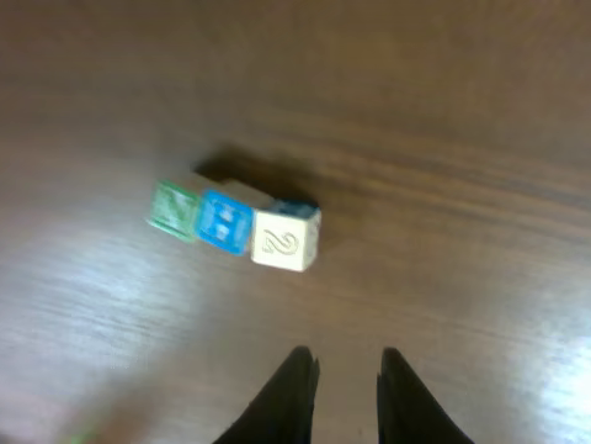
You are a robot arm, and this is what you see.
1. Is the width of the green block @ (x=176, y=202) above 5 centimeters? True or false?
false
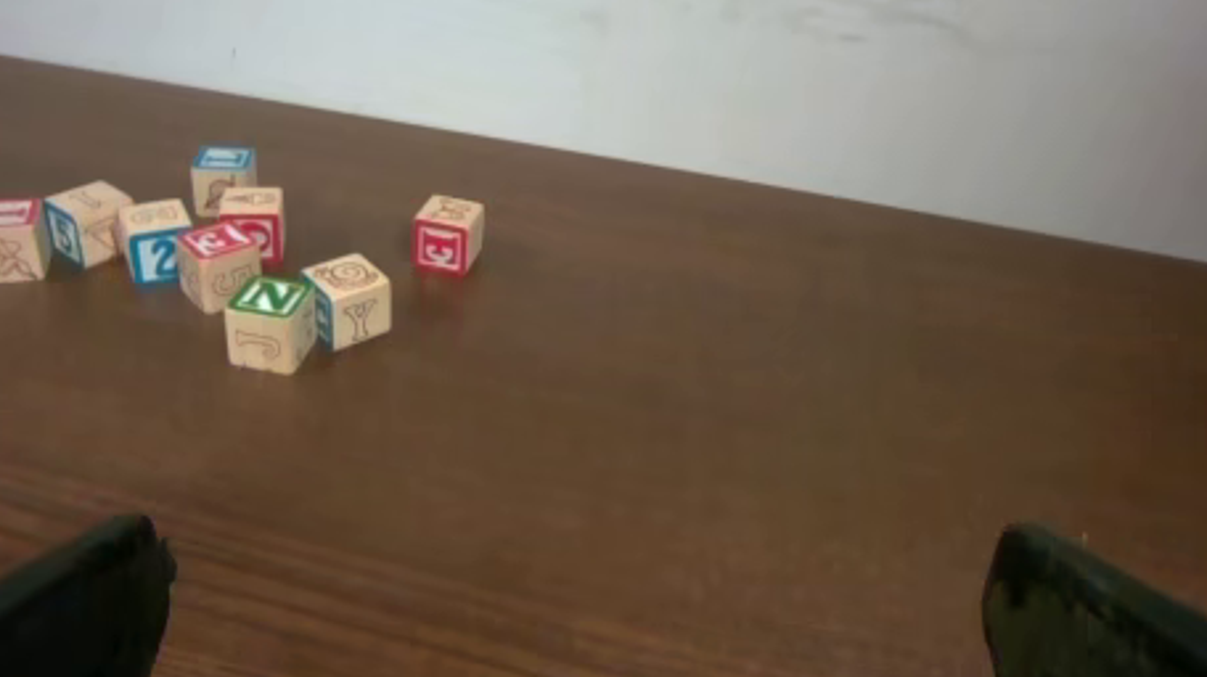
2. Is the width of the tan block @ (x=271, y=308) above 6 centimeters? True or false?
false
